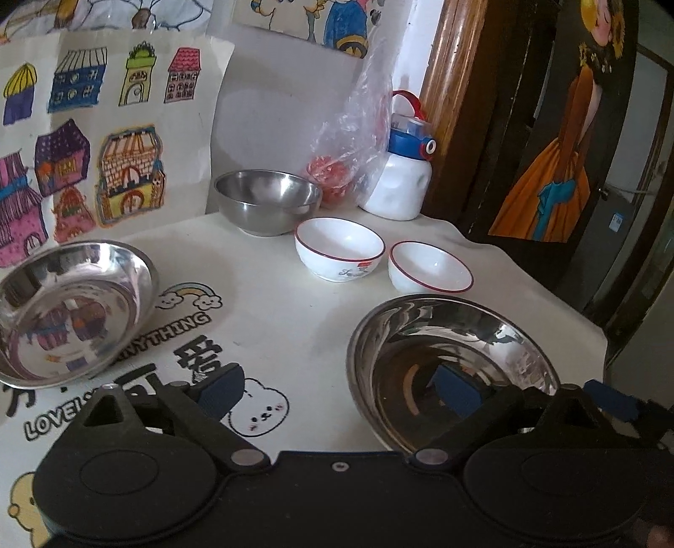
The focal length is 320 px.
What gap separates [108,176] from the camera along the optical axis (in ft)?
0.785

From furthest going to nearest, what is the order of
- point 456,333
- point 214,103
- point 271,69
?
point 271,69 > point 214,103 > point 456,333

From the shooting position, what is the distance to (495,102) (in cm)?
53.5

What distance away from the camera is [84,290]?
19.4 cm

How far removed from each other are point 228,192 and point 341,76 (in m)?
0.256

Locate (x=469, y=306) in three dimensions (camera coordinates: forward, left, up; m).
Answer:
(0.246, -0.107, -0.012)

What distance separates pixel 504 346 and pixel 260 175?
1.104 feet

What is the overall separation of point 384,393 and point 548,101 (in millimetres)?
843

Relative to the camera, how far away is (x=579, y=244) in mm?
1116

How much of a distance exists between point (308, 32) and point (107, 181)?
1.010 ft

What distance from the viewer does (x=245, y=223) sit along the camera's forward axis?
0.321m

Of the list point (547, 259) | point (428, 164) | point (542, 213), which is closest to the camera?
point (428, 164)

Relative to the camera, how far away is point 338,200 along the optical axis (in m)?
0.429

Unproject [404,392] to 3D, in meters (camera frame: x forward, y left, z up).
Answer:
(0.206, -0.044, -0.069)

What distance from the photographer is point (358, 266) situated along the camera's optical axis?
0.906ft

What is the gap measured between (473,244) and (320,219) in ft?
0.856

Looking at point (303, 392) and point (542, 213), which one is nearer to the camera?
point (303, 392)

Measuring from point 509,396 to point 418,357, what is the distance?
149 mm

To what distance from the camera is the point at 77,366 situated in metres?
0.146

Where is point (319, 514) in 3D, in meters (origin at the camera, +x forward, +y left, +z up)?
(0.045, 0.004, -0.039)

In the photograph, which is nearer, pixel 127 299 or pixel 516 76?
pixel 127 299

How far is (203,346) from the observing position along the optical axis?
20.4 centimetres
